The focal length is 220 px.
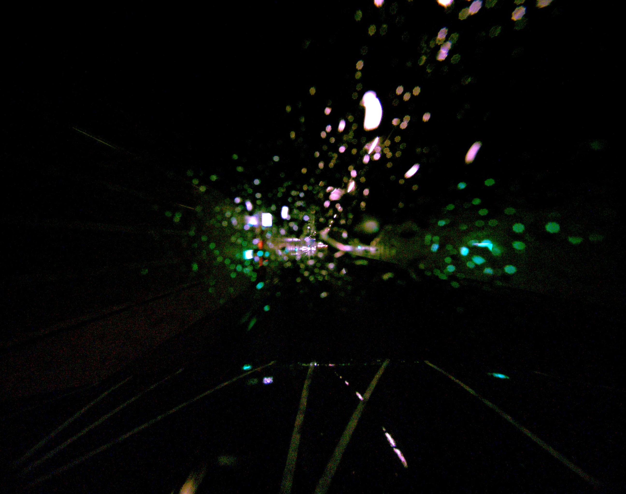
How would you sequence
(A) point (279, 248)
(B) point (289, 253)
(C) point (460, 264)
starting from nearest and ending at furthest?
(C) point (460, 264) → (A) point (279, 248) → (B) point (289, 253)

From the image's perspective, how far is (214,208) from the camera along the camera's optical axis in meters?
5.51

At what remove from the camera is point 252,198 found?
898cm

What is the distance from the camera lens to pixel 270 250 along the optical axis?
12.5 metres

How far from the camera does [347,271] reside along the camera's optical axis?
1393 centimetres

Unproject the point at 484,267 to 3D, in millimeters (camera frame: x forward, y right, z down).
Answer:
(8126, 6308, 664)

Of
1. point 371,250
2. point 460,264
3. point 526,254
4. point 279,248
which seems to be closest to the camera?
point 526,254

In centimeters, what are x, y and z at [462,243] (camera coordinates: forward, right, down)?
(938, 632, -23)

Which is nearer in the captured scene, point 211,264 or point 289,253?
point 211,264

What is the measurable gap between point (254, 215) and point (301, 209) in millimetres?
10340

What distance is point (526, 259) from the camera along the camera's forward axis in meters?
6.50

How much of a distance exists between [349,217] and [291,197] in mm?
13125

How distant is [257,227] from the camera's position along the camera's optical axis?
9.70 metres

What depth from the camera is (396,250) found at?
17425 millimetres

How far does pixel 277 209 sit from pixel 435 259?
10131mm

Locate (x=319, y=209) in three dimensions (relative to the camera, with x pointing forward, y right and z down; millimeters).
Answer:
(19709, 440, -3627)

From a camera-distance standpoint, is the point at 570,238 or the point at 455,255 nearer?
the point at 570,238

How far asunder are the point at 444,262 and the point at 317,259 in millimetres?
17108

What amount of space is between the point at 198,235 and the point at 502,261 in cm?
918

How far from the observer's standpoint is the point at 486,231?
26.2ft

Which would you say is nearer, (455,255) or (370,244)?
(455,255)

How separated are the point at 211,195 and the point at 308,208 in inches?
556

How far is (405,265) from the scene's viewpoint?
610 inches
